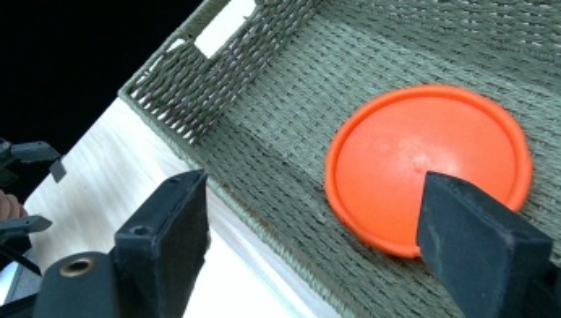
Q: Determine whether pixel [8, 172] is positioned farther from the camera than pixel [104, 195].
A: no
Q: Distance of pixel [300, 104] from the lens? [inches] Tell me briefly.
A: Maybe 15.0 inches.
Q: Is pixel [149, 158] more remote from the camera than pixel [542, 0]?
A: yes
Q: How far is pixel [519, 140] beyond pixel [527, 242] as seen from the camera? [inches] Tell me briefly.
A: 7.2 inches, approximately.
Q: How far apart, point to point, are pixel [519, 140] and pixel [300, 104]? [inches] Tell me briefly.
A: roughly 8.0 inches
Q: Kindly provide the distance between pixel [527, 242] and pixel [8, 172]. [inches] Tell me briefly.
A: Around 19.2 inches.
